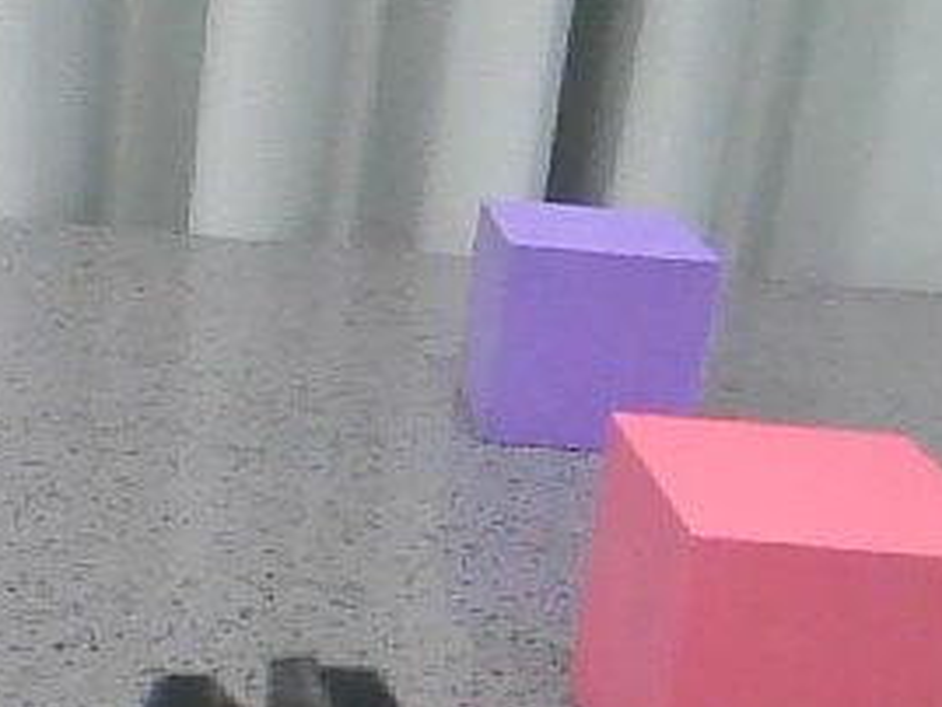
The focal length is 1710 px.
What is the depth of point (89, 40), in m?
0.712
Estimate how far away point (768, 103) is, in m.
0.734
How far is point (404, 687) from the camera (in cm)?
35.2
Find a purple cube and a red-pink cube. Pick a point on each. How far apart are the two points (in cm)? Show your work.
Purple cube: at (593, 299), depth ≈ 48.3 cm
Red-pink cube: at (803, 621), depth ≈ 29.0 cm
Offset across the image ≈ 6.5 cm
Depth offset = 48.3 - 29.0 = 19.3 cm
Total distance = √(offset across the image² + depth offset²) = √(6.5² + 19.3²) = 20.4 cm
